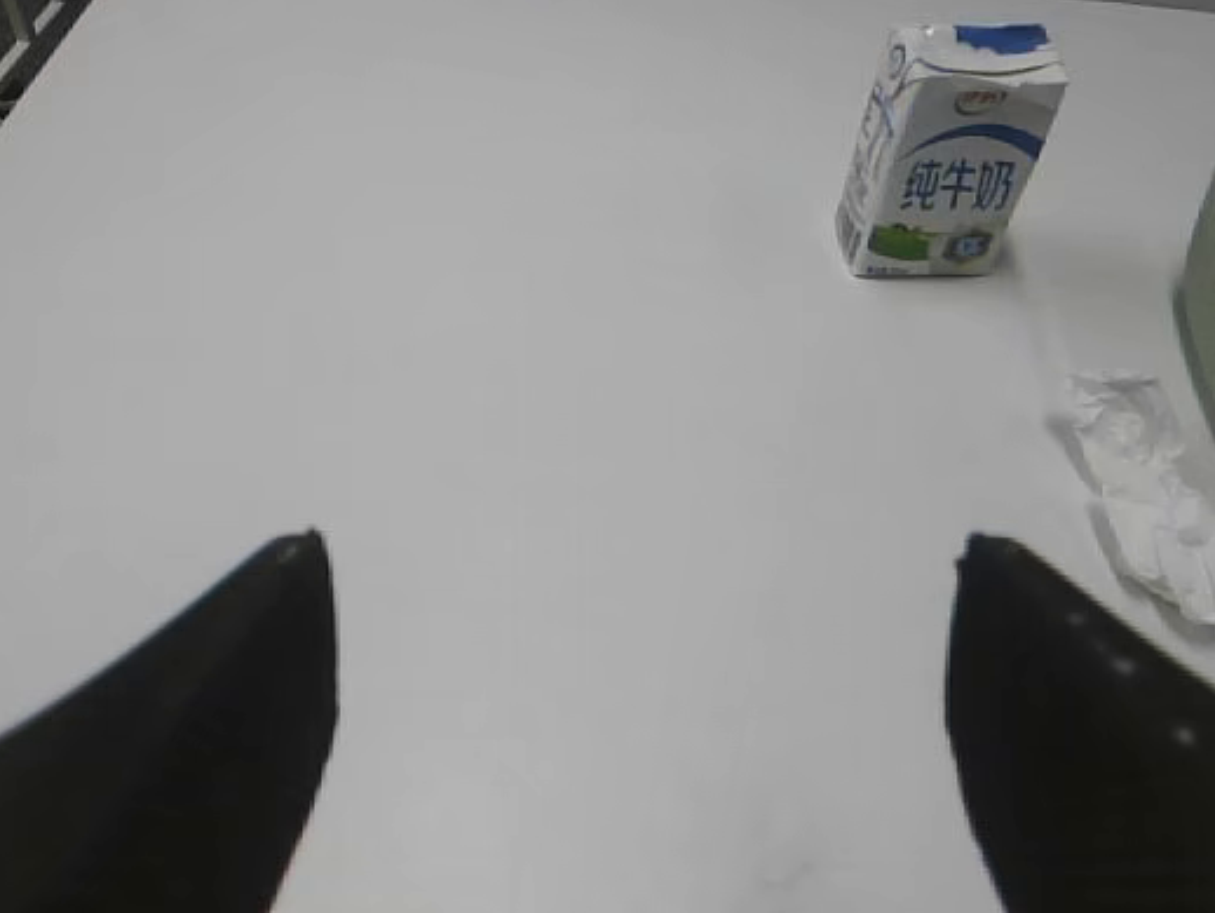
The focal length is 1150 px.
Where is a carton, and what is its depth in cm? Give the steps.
Location: (967, 97)
Edge pixels: (906, 274), (989, 27)
Size in pixels = √((989 - 906)² + (274 - 27)²) = 261 px
Physical size ≈ 11.2 cm
Depth = focal length · physical size / size in pixels = 1150 · 11.2 / 261 = 49.3 cm
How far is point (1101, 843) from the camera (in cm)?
8.6
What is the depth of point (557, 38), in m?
0.636
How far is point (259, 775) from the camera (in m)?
0.099
